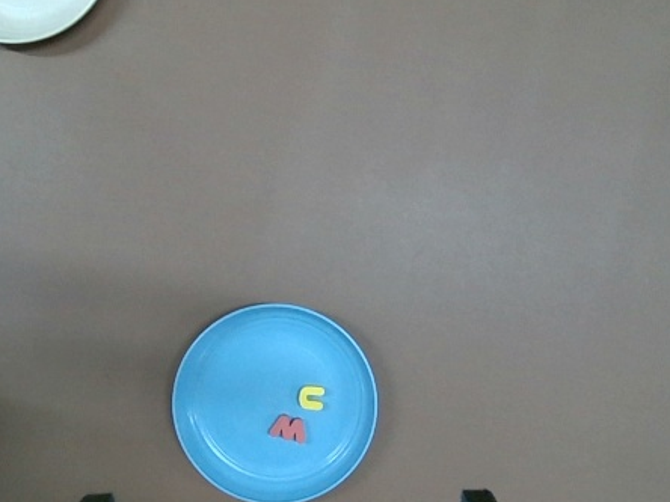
[request] Tell me how far it is between the spot at (71, 266) and the spot at (393, 41). Report lengths in centimeters.
[reply] 38.7 cm.
[request] What depth would a depth sensor at the camera report for the spot at (316, 70)? Report lengths in centimeters.
[reply] 58.0 cm.
[request] How far away from the viewer does the spot at (572, 48) sit? Report lengths in centimeters.
[reply] 58.0 cm.
[request] The spot at (210, 336): less than 20 cm from camera? Yes or no?
[reply] No.
[request] how far away is the spot at (572, 48) from the spot at (210, 336)
Report lengths in centimeters.
[reply] 45.0 cm.
